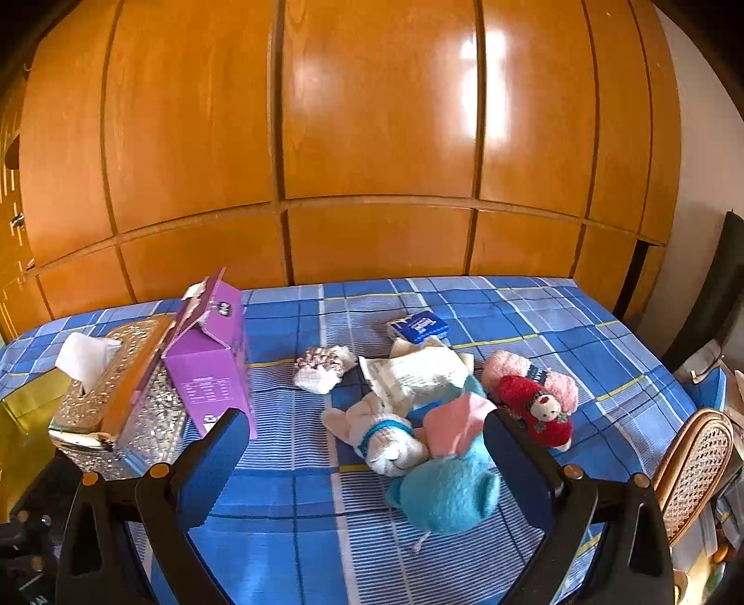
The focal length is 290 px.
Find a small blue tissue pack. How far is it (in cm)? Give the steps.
Position in the image: (421, 326)
Endpoints: (388, 331), (448, 325)
Apparent span = sqrt((448 - 388)^2 + (331 - 325)^2) = 60 px
True span ≈ 8.5 cm
Distance from the camera = focal length * true span / apparent span = 290 * 8.5 / 60 = 41.1 cm
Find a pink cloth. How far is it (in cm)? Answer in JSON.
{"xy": [456, 419], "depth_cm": 21.6}
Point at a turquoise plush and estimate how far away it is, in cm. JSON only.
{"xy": [447, 503], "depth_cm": 15.5}
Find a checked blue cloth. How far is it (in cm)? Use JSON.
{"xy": [288, 503], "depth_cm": 20.3}
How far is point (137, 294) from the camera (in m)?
0.493
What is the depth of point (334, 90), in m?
0.365
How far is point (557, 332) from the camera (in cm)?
42.3
